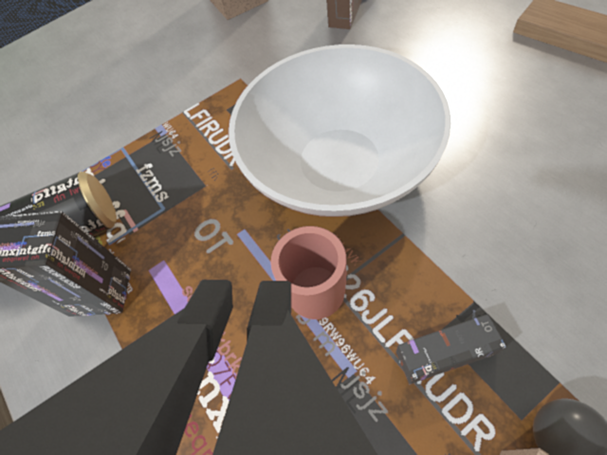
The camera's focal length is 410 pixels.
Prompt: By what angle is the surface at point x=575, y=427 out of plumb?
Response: 69°

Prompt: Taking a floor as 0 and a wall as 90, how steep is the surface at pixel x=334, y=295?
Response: 89°

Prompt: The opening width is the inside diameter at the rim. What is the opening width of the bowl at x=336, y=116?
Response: 167 millimetres

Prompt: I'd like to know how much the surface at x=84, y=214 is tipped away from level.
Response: 59°

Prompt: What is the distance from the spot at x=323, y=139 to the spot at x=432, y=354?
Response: 215 millimetres

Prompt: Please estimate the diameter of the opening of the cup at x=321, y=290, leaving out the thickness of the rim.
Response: 39 millimetres

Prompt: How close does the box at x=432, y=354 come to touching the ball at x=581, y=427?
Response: 37 millimetres

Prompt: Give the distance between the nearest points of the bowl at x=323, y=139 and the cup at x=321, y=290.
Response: 15 millimetres

